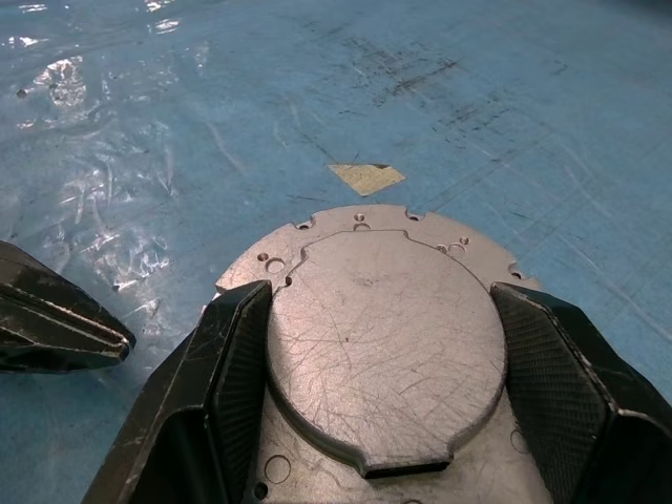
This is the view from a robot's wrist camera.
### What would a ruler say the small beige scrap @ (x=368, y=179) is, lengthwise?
about 0.029 meters

